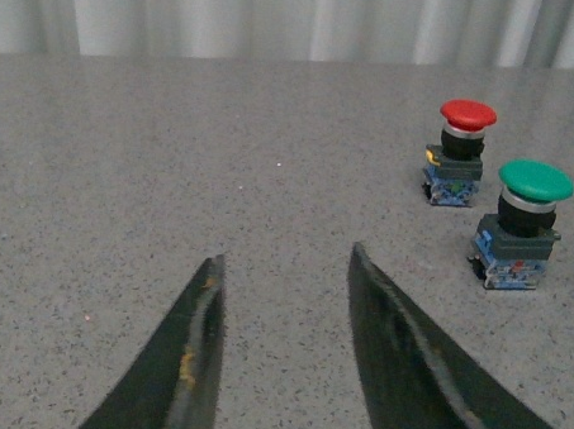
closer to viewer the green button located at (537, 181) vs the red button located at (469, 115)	green button
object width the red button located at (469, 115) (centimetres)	3.6
